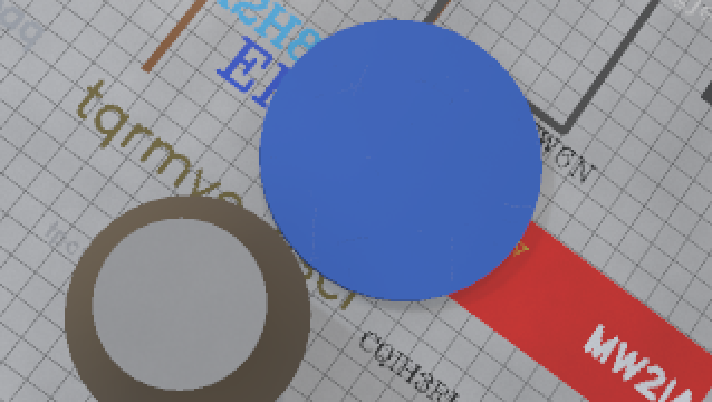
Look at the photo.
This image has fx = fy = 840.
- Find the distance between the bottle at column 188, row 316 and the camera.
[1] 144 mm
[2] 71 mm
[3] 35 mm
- [1] 144 mm
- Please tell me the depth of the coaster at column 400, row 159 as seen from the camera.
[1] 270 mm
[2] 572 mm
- [1] 270 mm
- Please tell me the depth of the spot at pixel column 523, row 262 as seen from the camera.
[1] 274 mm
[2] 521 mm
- [1] 274 mm
